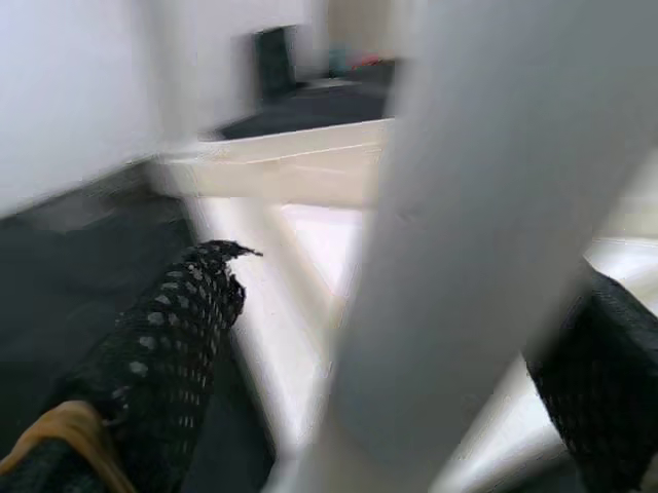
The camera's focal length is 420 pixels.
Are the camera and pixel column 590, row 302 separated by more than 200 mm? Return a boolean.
False
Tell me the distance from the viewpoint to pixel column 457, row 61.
70 mm.
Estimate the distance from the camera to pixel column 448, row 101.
72 mm.
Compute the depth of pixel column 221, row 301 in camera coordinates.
83 mm.
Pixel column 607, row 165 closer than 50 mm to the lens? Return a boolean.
False
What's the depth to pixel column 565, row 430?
70 mm.
